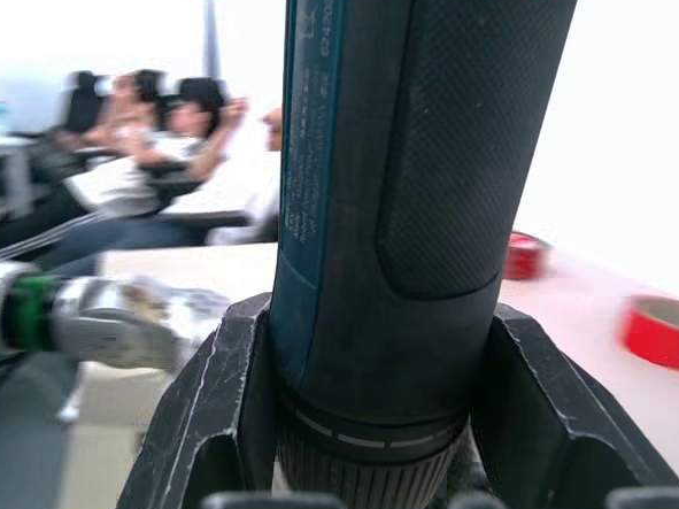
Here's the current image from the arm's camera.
The range from the camera to pixel (429, 332) is 64 mm.
Relative to the camera, pixel (356, 390) sits at a depth of 67 mm.
As the crow flies, pixel (290, 252) to pixel (356, 390) is 23 mm.
Measured in 3D, the distance from pixel (429, 332) to pixel (550, 341) is 22 mm.
The camera sees pixel (460, 264) at a depth of 61 mm.
Pixel (416, 390) has a depth from the camera of 68 mm.
